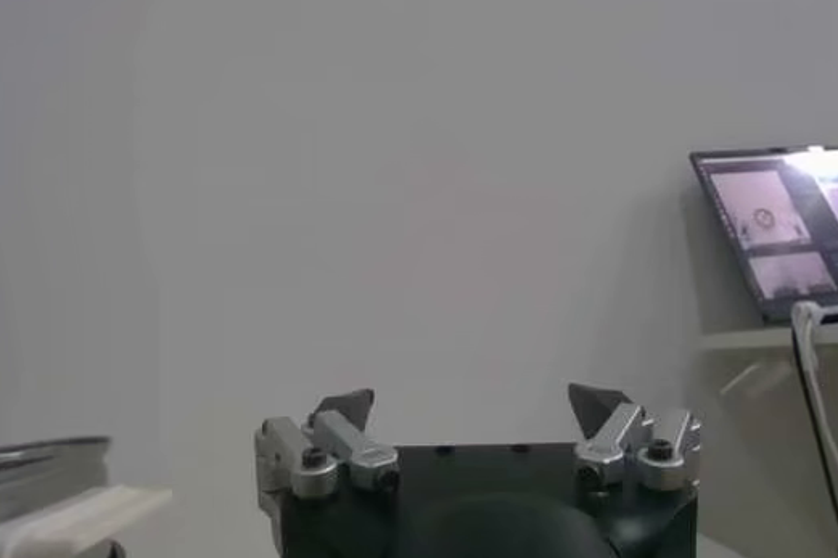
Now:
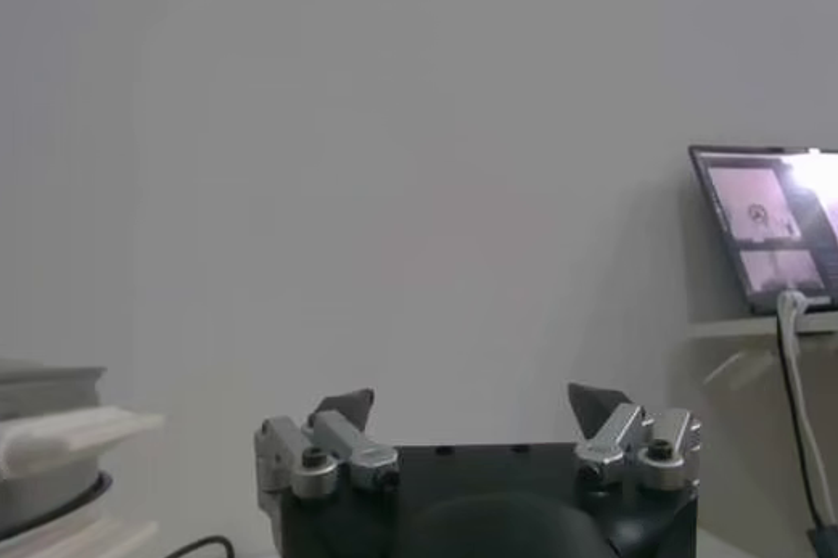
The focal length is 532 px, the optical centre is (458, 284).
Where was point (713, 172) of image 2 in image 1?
[716, 179]
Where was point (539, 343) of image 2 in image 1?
[550, 363]
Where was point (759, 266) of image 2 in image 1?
[770, 271]
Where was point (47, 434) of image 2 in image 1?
[53, 535]
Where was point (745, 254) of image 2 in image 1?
[754, 261]
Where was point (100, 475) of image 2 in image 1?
[112, 549]
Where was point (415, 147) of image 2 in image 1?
[412, 173]
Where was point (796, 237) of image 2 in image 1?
[805, 239]
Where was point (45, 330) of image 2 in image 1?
[53, 384]
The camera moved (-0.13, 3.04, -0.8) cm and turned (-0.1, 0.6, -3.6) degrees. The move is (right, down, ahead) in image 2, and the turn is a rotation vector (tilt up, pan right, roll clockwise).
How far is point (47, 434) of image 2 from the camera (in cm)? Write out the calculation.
Same point in image 1: (53, 535)
Lens distortion: small
Corrected for the turn = (53, 535) rotated by (0.1, -0.6, 3.6) degrees = (29, 510)
Disparity in y = 510 - 434 = 76 px
Pixels from centre = 510 - 284 = 226 px
Depth = (focal length * move down - pixels from centre * move ahead) / disparity = (532 * 3.04 - 226 * (-0.8)) / 76 = (1617.28 - (-180.8)) / 76 = 1798.08 / 76 = 23.7 cm
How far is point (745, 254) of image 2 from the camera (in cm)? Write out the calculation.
Same point in image 1: (754, 261)
Lens distortion: small
Corrected for the turn = (754, 261) rotated by (0.1, -0.6, 3.6) degrees = (748, 279)
Disparity in y = 279 - 254 = 25 px
Pixels from centre = 279 - 284 = -5 px
Depth = (focal length * move down - pixels from centre * move ahead) / disparity = (532 * 3.04 - (-5) * (-0.8)) / 25 = (1617.28 - 4) / 25 = 1613.28 / 25 = 64.5 cm
